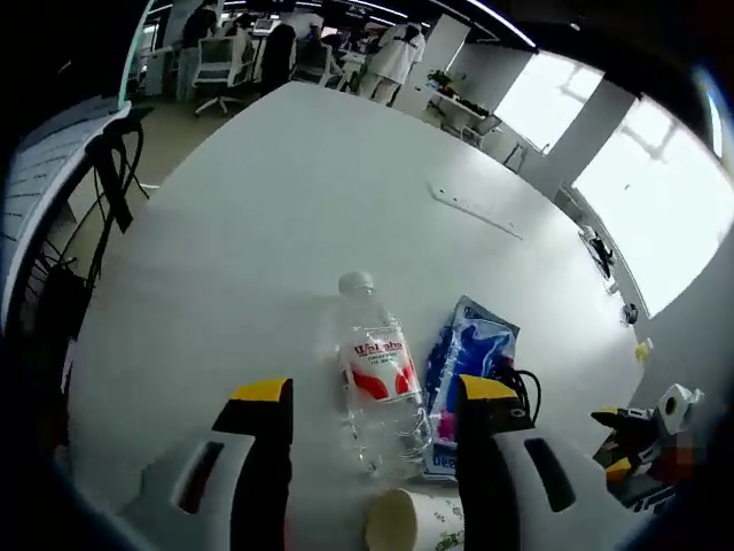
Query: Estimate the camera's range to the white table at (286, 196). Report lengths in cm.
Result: 29.7cm
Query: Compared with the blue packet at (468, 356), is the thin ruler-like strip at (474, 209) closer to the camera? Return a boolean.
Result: False
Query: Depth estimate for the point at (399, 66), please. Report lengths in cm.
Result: 176.0cm
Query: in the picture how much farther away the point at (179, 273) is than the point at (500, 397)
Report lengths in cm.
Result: 11.0cm
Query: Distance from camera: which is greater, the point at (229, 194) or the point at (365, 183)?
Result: The point at (365, 183)
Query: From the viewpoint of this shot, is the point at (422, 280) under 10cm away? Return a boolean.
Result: False
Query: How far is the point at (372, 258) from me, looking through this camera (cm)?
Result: 29.1cm
